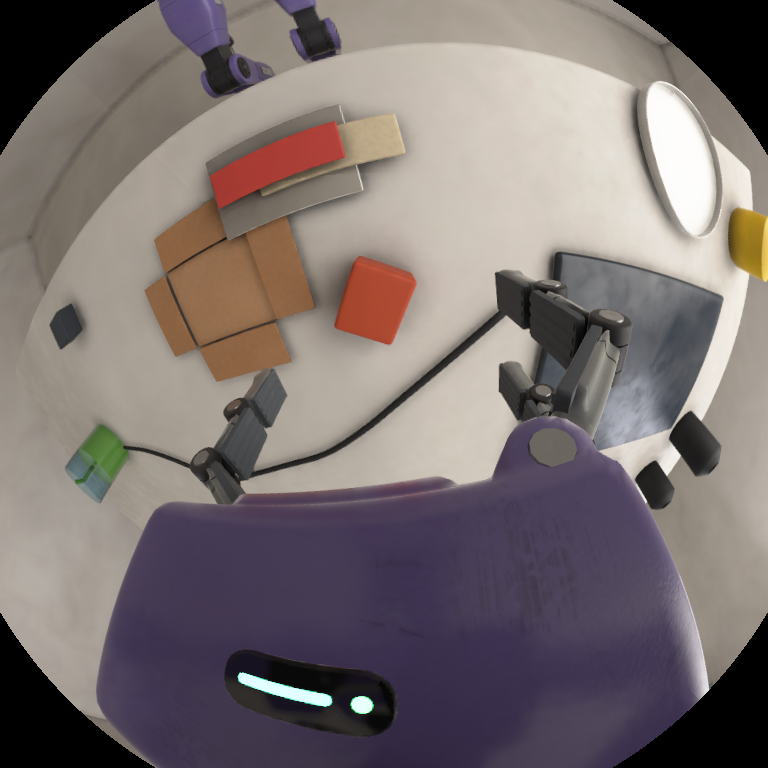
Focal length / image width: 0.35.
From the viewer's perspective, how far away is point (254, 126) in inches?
6.30

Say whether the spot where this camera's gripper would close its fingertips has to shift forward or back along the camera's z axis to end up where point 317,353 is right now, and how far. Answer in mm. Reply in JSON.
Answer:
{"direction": "forward", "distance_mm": 166}

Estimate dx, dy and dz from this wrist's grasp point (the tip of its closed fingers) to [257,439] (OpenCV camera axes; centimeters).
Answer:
(-6.3, 4.1, -2.6)

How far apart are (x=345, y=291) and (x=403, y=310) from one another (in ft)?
0.18

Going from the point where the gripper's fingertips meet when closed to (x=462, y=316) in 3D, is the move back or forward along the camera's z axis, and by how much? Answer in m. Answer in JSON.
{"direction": "forward", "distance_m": 0.139}

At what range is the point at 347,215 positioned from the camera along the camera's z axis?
0.23m

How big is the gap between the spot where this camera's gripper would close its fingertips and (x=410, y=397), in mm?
208

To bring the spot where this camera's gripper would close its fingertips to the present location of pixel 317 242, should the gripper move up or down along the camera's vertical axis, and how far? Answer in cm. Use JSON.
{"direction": "up", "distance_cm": 12.9}

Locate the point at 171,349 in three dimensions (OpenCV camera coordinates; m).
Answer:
(-0.308, -0.050, 0.304)

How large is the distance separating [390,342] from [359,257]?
0.09m

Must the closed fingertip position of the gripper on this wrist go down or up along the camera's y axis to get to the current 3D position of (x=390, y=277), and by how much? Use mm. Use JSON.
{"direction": "up", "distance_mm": 80}

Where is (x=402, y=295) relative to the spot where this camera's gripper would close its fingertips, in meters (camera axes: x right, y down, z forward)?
(0.016, -0.066, 0.086)

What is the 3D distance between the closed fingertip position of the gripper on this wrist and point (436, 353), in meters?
0.18

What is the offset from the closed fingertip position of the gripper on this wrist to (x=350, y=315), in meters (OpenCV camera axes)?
(-0.032, -0.050, 0.097)

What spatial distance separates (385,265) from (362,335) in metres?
0.07

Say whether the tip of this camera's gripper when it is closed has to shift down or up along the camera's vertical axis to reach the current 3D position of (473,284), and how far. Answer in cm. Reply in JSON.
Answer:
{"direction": "up", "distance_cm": 9.3}

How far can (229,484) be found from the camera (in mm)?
79

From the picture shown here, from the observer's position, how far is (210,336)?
0.956ft

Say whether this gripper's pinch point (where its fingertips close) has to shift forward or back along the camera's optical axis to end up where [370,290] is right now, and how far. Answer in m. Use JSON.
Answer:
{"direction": "forward", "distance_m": 0.083}

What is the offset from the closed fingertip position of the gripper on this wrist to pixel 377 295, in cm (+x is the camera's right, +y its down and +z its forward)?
(-0.6, -6.6, 8.6)
